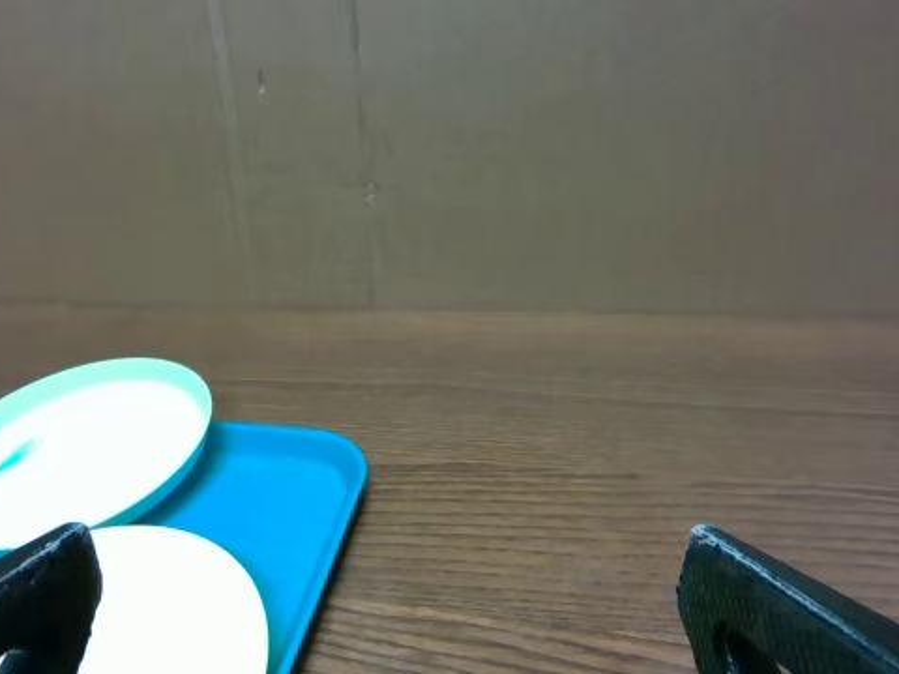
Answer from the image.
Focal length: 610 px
Straight-line distance from the fingertips of the gripper to the light blue plate near (64, 459): at most 8 inches? Answer in JSON.

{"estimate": false}

To put the light blue plate near (64, 459) where the tray near (298, 489) is, should it go right or left in the photo? Answer in JSON.

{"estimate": "right"}

Is it true that advancing the gripper 20 inches would make its fingertips overshoot the tray near (298, 489)? Answer in JSON.

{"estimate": true}

